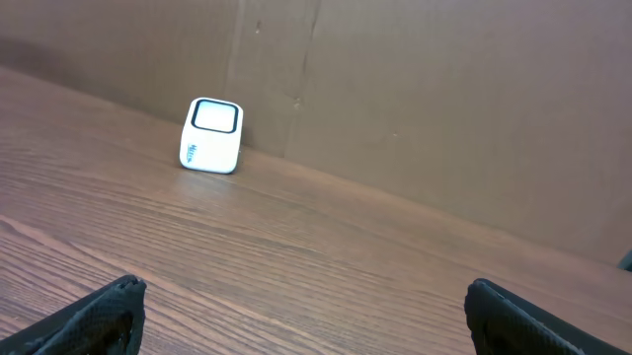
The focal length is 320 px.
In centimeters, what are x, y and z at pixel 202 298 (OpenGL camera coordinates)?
(-10.5, -11.7, -30.5)

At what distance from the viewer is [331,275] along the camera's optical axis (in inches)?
14.87

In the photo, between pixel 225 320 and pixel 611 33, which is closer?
pixel 225 320

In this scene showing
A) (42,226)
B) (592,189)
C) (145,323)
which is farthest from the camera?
(592,189)

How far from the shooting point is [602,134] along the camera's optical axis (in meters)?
0.518

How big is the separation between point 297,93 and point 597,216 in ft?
1.920

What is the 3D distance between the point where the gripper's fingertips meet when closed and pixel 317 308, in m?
0.256

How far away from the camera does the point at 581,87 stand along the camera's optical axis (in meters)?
0.500

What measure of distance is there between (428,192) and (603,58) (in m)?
0.333

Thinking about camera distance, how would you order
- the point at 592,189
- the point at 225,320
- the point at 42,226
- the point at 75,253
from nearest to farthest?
the point at 225,320 → the point at 75,253 → the point at 42,226 → the point at 592,189

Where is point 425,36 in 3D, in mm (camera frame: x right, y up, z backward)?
(183, 228, -522)

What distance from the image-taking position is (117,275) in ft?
0.995

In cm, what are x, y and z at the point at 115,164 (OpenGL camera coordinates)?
(-29.6, 1.8, -47.6)

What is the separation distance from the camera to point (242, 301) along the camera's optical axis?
12.37 inches

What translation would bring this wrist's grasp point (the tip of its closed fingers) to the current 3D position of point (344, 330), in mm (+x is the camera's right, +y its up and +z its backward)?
(31, -117, -218)

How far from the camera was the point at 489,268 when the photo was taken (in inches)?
18.85

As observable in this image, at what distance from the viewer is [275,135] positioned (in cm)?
64.6

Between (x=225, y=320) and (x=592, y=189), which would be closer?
(x=225, y=320)

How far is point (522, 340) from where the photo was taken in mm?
71

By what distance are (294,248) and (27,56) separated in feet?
2.556

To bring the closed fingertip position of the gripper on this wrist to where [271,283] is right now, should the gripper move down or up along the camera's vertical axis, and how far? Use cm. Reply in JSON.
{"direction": "down", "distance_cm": 8.1}

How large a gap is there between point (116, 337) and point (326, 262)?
0.330 m

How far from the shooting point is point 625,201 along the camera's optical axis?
54.8cm

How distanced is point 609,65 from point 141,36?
815mm

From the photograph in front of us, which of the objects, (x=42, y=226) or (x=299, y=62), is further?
(x=299, y=62)

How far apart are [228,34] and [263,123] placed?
17.6 centimetres

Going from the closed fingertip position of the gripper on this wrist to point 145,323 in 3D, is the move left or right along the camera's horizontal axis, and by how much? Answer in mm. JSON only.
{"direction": "left", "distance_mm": 141}
